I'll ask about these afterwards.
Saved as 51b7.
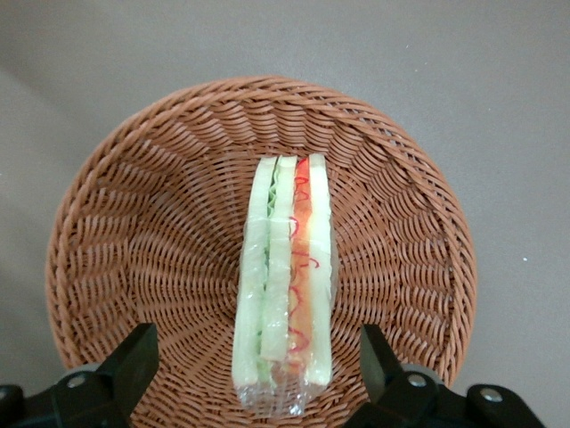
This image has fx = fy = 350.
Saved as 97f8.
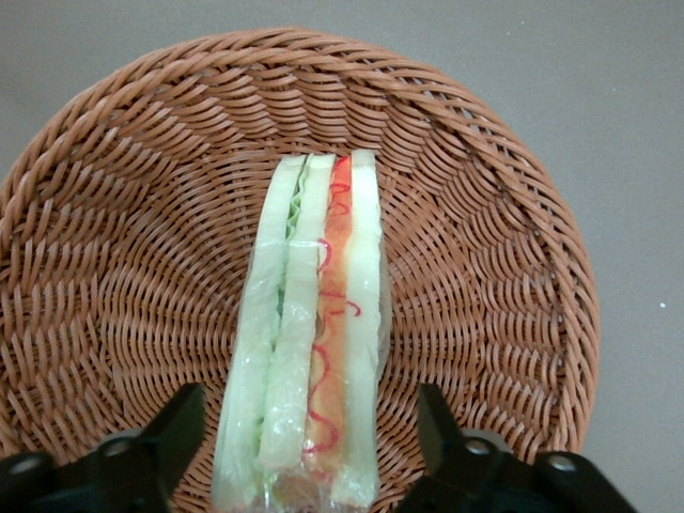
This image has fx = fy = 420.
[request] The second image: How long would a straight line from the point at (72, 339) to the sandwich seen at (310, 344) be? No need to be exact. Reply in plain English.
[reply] About 16 cm apart.
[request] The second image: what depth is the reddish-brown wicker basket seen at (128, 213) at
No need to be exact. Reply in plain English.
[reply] Roughly 23 cm from the viewpoint.
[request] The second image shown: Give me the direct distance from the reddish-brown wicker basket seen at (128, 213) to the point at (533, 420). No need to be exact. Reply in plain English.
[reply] It's about 24 cm.
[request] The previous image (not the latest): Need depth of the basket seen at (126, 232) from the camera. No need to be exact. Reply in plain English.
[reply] I'd say 27 cm.
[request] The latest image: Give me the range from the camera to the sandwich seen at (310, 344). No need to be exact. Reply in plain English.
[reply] It's 14 cm away.
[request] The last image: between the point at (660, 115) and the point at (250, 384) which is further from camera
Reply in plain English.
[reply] The point at (660, 115) is deeper.
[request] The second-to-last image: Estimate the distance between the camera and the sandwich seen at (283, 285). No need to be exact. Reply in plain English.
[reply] Approximately 18 cm.
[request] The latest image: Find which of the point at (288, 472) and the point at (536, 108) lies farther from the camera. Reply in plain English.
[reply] It's the point at (536, 108).
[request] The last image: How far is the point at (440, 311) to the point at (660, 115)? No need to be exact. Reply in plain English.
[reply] 16 cm
